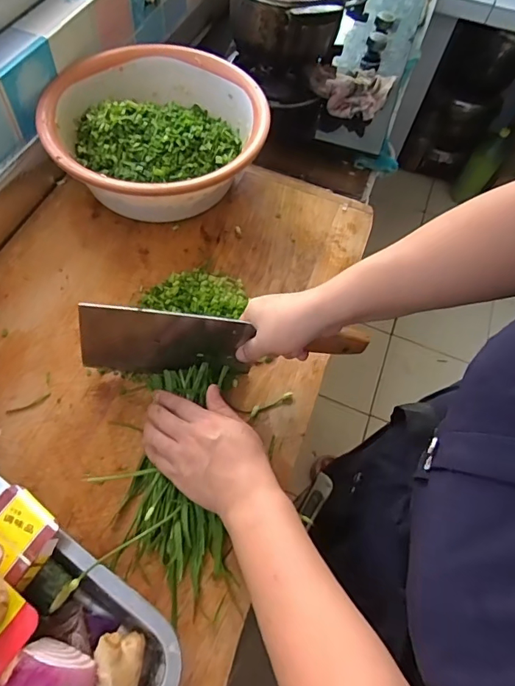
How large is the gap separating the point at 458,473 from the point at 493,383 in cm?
5.3

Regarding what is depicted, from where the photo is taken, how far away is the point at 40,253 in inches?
22.64

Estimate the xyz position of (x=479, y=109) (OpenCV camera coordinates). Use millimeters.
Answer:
(826, -873, 1702)

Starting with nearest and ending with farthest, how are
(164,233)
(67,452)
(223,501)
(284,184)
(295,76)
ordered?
(223,501), (67,452), (164,233), (284,184), (295,76)

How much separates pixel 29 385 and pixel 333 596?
36.4 centimetres

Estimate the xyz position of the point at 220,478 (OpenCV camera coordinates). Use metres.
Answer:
(-0.033, 0.118, 0.416)

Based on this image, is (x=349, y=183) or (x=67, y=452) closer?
(x=67, y=452)

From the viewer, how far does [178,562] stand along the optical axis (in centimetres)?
43.0

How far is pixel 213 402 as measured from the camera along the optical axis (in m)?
0.46

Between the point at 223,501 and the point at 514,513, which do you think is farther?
the point at 223,501

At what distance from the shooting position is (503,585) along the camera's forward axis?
0.22 metres

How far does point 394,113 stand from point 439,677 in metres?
1.06

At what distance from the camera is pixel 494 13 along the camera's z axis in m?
1.27

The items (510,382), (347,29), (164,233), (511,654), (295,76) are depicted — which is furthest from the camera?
(347,29)

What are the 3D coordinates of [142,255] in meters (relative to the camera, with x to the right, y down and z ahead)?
(-0.152, -0.116, 0.590)

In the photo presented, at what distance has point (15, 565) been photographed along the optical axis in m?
0.37

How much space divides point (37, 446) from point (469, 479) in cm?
40.0

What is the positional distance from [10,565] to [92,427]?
149 mm

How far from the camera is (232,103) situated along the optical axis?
0.64m

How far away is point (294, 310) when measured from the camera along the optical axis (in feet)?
1.41

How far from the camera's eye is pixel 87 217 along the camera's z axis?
0.61 metres

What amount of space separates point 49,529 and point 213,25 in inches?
46.12

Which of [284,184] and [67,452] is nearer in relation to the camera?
[67,452]
